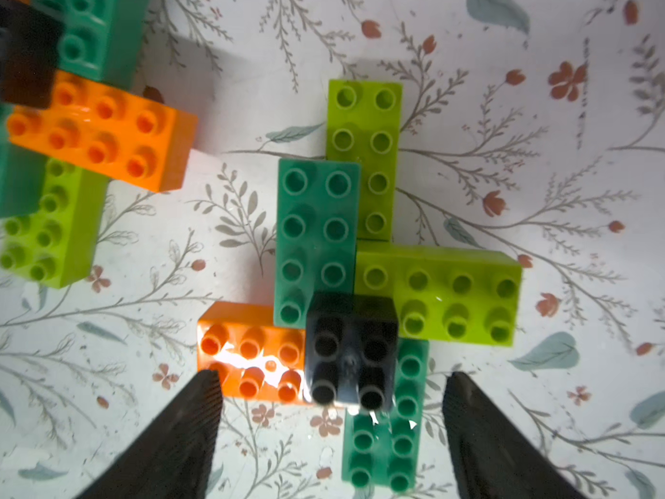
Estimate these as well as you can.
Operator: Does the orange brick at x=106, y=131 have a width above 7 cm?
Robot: No.
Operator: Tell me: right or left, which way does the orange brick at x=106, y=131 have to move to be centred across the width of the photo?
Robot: Right.
